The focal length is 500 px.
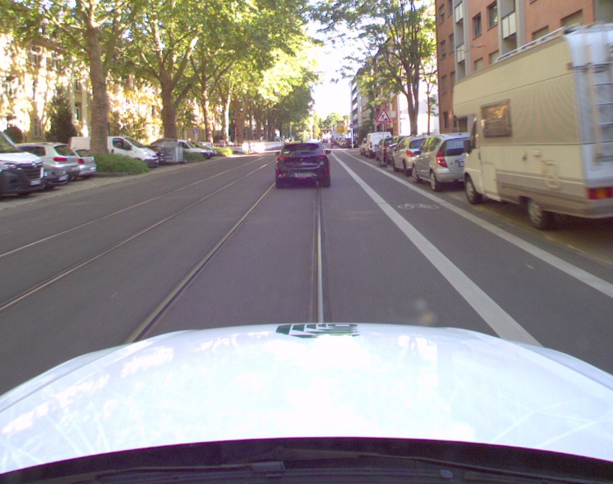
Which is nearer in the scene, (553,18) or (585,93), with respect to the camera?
(585,93)

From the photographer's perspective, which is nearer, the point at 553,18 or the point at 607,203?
the point at 607,203

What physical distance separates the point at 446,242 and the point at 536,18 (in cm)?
2000

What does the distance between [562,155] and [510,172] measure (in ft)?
6.26

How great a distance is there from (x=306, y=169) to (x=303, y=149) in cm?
64

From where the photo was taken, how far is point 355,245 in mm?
7094

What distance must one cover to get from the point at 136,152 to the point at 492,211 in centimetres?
2178

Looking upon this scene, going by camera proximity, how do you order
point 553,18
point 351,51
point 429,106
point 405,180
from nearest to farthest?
point 405,180, point 553,18, point 351,51, point 429,106

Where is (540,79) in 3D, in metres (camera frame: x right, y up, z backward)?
(3.44, 2.33, -6.94)

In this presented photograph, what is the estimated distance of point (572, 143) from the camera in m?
6.51

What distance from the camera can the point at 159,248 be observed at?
24.0 feet

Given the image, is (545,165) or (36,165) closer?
(545,165)

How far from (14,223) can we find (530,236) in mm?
9690

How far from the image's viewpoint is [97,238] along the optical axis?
8.29 metres

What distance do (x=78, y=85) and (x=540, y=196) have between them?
1892 inches

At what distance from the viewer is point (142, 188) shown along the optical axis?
665 inches

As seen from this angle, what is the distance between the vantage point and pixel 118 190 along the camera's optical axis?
657 inches

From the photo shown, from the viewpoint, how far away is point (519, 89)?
7.69 meters

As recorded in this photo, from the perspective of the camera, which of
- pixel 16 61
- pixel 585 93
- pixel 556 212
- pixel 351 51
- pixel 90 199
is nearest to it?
pixel 585 93

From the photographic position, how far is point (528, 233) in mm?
7940

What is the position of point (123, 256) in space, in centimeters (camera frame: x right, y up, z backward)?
(-246, -16, -693)

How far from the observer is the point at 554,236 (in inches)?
300

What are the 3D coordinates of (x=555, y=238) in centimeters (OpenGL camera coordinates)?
(372, 7, -754)
